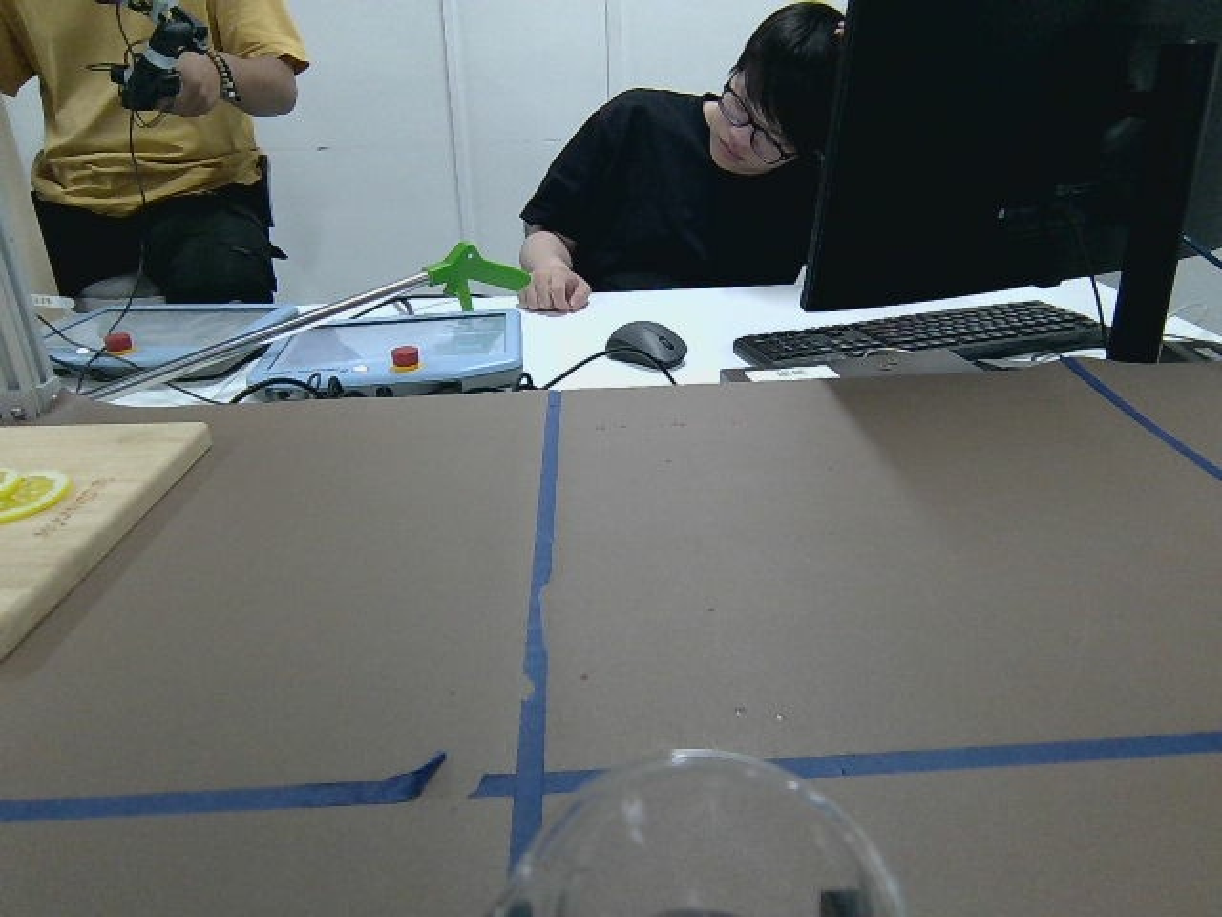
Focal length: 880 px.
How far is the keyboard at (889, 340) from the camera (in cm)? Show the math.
Actual size ≈ 44.5 cm
Endpoints: (740, 356), (1093, 320)
Apparent size = sqrt((1093 - 740)^2 + (356 - 320)^2) = 355 px
Distance = focal length * actual size / apparent size = 880 * 44.5 / 355 = 110.3 cm
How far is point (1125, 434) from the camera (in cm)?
58.0
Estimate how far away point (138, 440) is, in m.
0.57
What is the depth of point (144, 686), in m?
0.38
